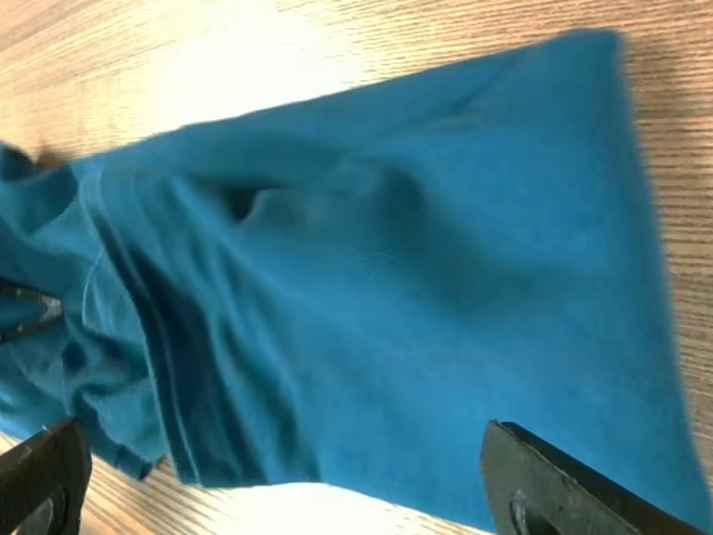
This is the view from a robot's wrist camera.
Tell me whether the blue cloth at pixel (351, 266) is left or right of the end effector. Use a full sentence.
Relative to the gripper, the blue cloth is on the right.

